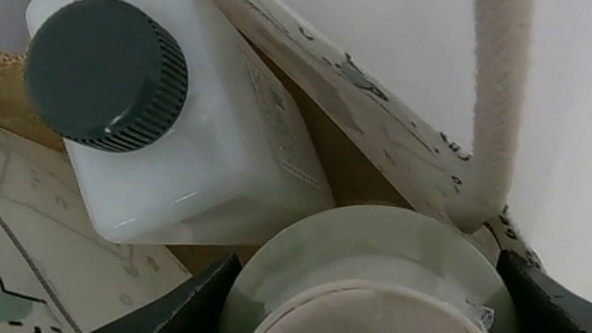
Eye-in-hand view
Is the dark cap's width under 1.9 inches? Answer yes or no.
yes
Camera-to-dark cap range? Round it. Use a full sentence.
The distance from the camera to the dark cap is 5 inches.
